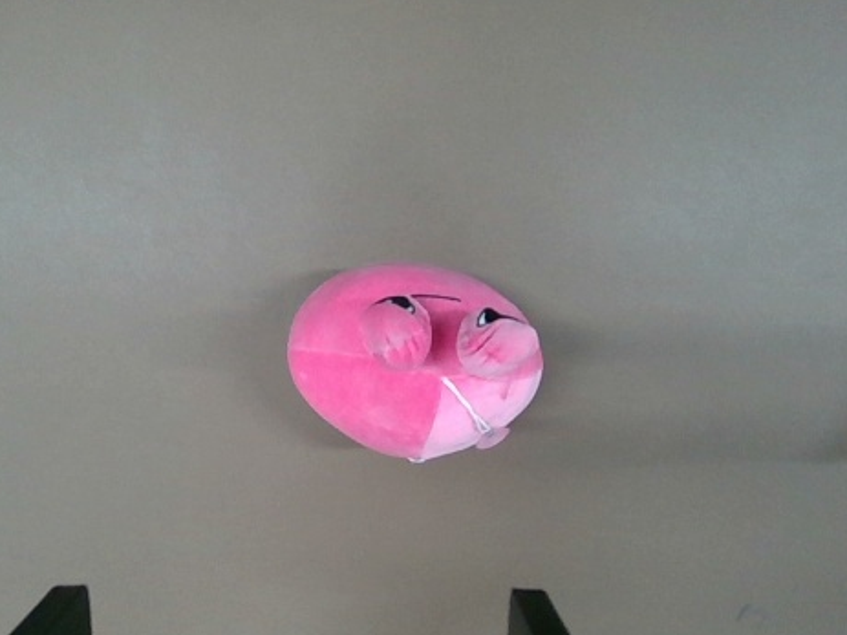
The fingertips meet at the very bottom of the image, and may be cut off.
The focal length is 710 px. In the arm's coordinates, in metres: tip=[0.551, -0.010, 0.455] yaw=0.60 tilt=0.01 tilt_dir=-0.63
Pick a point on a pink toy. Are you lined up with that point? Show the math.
Pink toy: at (416, 363)
Where the gripper would land: (328, 400)
Offset right in the picture ~ 0.055 m
Offset up in the picture ~ 0.035 m
Picture right, in the arm's axes = (cos(yaw), sin(yaw)) = (cos(0.60), sin(0.60)) = (0.825, 0.565)
Picture up, in the arm's axes = (-sin(yaw), cos(yaw)) = (-0.565, 0.825)
Move = offset right * picture right + offset up * picture up = 0.055 * (0.825, 0.565) + 0.035 * (-0.565, 0.825) = (0.026, 0.060) m
Target = tip + move = (0.551, -0.010) + (0.026, 0.060) = (0.577, 0.050) m
Length of the move = sqrt(0.026**2 + 0.060**2) = 0.065 m
Lined up (within 0.02 m)? 0.065 >= 0.02, so no
